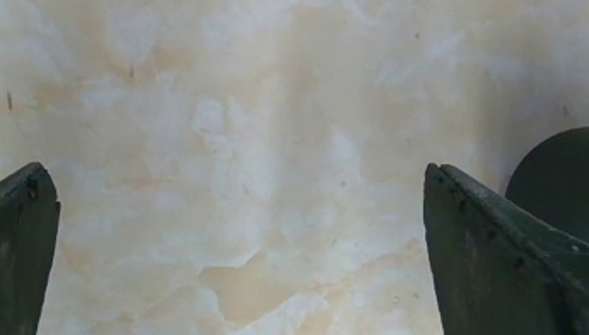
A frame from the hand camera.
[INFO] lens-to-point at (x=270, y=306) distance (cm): 34
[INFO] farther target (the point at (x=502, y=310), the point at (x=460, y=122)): point at (x=460, y=122)
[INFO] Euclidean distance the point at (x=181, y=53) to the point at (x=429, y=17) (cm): 12
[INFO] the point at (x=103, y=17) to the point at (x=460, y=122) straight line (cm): 18
